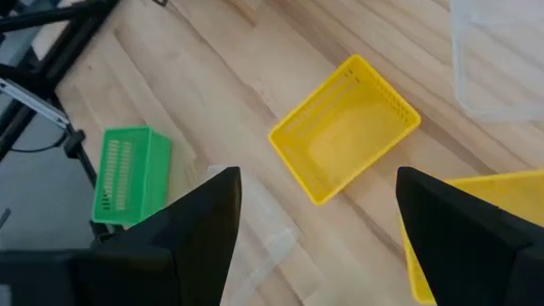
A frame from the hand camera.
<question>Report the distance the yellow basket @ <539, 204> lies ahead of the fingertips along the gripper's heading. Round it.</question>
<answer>7 inches ahead.</answer>
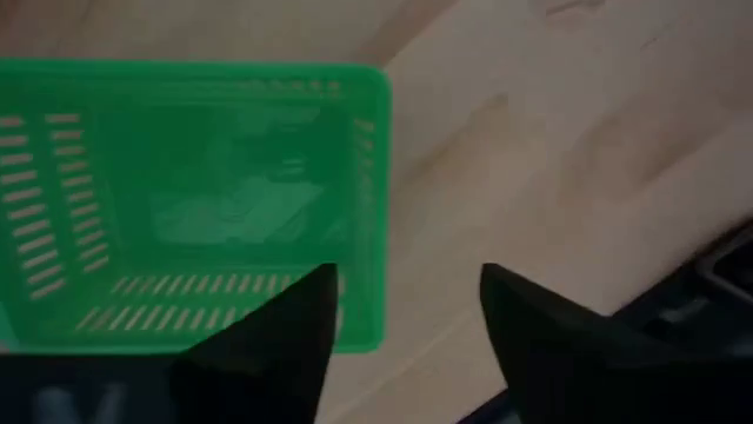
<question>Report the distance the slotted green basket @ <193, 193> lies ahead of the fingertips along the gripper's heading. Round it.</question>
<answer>4 inches ahead.</answer>
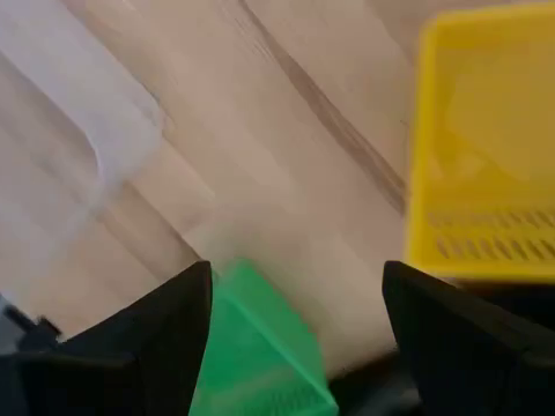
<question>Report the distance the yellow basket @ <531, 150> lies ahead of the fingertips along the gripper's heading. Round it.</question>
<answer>4 inches ahead.</answer>
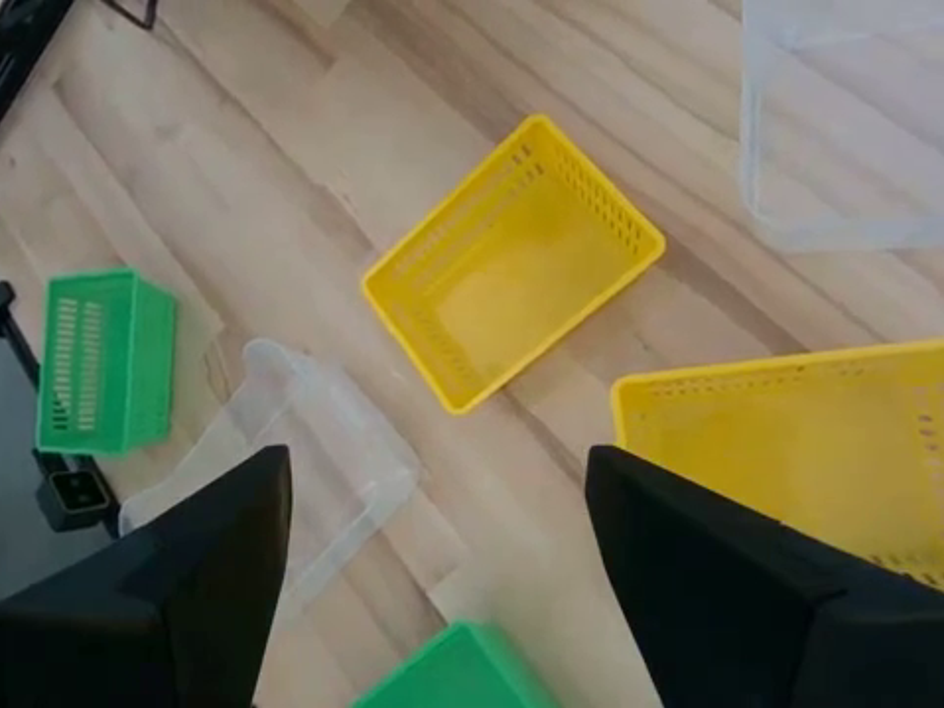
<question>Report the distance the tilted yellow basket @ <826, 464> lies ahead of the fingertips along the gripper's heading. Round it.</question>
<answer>8 inches ahead.</answer>
